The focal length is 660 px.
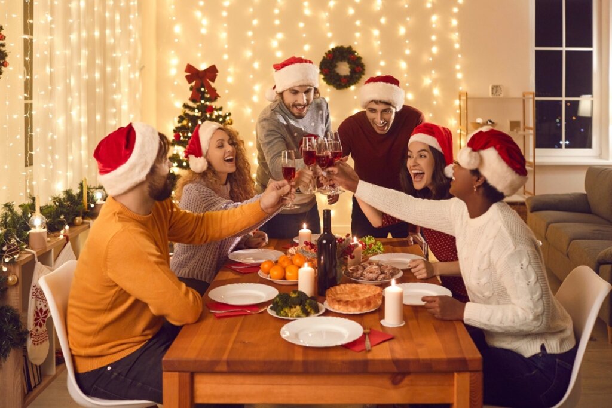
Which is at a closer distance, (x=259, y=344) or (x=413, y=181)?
(x=259, y=344)

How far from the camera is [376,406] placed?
2.96m

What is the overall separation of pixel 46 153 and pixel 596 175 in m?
4.21

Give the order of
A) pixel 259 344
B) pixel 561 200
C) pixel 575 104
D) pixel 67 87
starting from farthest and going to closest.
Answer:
pixel 575 104, pixel 561 200, pixel 67 87, pixel 259 344

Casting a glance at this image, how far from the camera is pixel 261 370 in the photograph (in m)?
1.67

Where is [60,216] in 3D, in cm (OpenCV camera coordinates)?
(-129, 7, 348)

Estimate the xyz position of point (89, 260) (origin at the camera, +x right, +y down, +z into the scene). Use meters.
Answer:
(-0.66, 0.17, 2.03)

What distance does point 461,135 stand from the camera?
254 inches

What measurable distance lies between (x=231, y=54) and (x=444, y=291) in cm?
462

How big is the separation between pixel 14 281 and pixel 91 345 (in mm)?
962

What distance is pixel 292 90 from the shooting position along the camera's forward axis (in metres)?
3.60

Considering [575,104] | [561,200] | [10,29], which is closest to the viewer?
[10,29]

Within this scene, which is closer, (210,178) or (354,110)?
(210,178)

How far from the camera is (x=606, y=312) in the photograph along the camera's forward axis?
3.85 m

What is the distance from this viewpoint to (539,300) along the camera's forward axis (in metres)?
1.88

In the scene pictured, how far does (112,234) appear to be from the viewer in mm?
1974

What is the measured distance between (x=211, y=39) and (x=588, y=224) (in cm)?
376

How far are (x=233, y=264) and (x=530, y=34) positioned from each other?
4.84m

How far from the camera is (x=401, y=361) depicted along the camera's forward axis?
1668 millimetres

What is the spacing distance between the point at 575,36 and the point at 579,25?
0.11 metres

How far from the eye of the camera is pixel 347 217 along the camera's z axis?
6582mm

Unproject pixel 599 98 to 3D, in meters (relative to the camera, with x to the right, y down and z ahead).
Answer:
(2.93, -1.05, 6.62)

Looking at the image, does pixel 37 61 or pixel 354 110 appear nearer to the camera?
pixel 37 61
